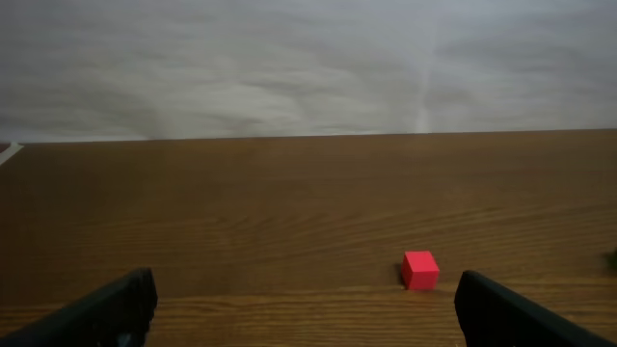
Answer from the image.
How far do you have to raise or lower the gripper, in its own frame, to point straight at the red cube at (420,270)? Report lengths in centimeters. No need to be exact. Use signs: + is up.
-14
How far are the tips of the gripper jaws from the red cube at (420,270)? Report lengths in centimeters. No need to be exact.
24
